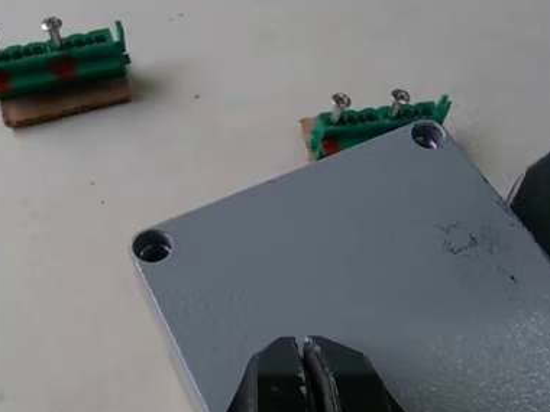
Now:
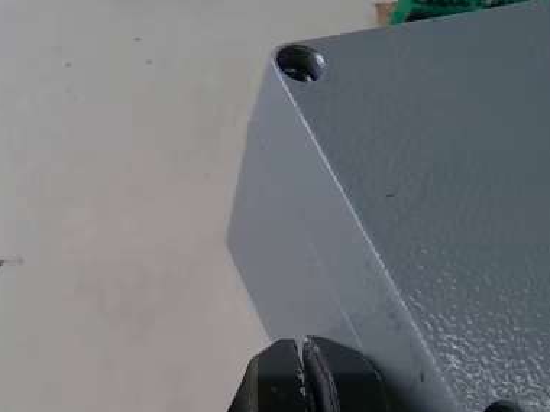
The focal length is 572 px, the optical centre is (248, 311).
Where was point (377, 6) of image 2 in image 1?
[302, 122]
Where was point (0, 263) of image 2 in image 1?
out of view
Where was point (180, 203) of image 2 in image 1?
[131, 330]
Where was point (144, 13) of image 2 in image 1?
[96, 158]
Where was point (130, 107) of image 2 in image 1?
[88, 248]
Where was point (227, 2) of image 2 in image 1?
[169, 137]
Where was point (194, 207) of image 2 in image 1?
[144, 333]
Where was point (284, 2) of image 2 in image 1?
[218, 129]
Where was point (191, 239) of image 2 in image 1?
[142, 362]
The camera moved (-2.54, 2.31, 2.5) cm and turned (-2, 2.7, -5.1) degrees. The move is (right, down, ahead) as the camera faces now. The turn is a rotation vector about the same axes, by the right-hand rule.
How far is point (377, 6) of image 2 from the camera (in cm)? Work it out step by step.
In image 1: (302, 122)
Lens distortion: small
Without the rotation = (302, 122) rotated by (2, -2.7, 5.1) degrees = (293, 105)
Parallax in y = 105 - 6 = 99 px
Pixels from centre = 105 - 311 = -206 px
Depth = (focal length * move down - pixels from centre * move ahead) / parallax = (572 * 2.31 - (-206) * 2.5) / 99 = (1321.32 - (-515)) / 99 = 1836.32 / 99 = 18.5 cm
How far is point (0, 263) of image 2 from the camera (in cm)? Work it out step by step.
In image 1: out of view, so can't triangulate
Estimated depth ~ 12.7 cm
